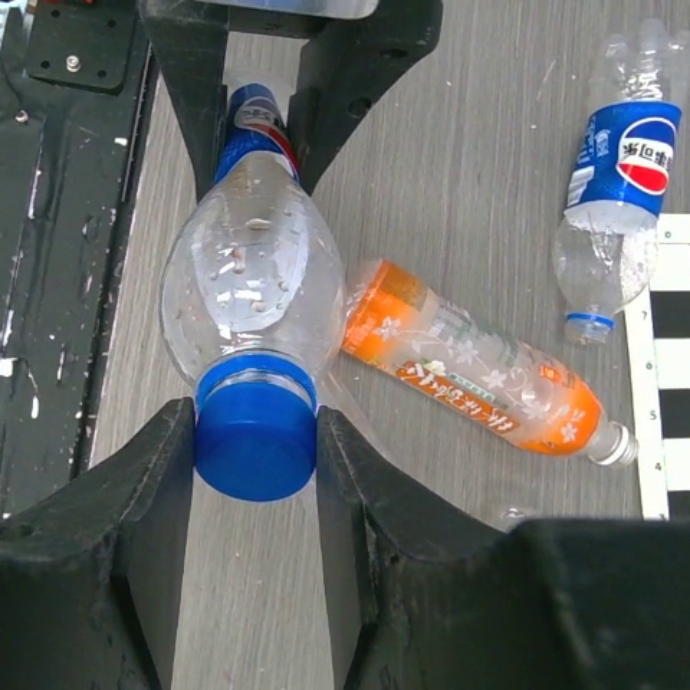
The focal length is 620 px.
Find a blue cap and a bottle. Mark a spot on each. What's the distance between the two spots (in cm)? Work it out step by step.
Blue cap: at (256, 446), depth ≈ 14.3 cm
Bottle: at (641, 75), depth ≈ 42.8 cm
Difference across the image ≈ 33.8 cm
Depth difference = 42.8 − 14.3 = 28.5 cm
Total distance = √(difference across the image² + depth difference²) = √(33.8² + 28.5²) = 44.2 cm
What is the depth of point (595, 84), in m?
0.456
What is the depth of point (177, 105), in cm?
19.8
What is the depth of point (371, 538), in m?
0.073
